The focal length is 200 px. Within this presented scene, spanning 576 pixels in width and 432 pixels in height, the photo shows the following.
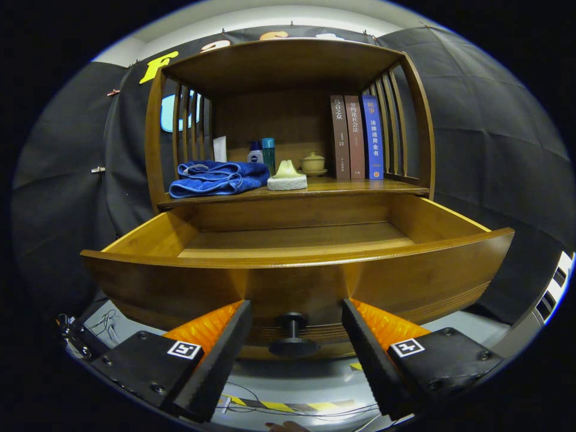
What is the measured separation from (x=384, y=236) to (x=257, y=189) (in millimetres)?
283

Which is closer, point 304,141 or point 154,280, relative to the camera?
point 154,280

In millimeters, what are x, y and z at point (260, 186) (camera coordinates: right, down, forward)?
(-60, -73, 414)

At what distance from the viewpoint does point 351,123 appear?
43.7cm

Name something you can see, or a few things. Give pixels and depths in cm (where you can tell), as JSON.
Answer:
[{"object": "blue towel", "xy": [217, 178], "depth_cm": 35.3}, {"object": "knob", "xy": [293, 336]}, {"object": "countertop", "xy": [364, 187], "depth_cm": 33.4}, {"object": "drawer", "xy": [292, 264]}]

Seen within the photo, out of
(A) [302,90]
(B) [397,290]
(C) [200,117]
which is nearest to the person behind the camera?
(B) [397,290]

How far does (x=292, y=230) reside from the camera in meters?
0.443

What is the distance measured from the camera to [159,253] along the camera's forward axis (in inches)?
11.68

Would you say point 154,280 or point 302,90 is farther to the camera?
point 302,90

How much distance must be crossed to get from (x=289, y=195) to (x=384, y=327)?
0.262 metres

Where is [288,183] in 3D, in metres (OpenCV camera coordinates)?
(0.000, -0.064, 0.331)

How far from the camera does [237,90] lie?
50.8 cm

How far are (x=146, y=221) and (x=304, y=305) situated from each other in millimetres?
1259

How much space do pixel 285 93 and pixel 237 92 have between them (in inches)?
6.57

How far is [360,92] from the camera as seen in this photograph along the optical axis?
0.536 meters

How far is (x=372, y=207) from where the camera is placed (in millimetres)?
432

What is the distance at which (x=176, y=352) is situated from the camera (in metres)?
0.052

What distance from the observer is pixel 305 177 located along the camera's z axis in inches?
13.54
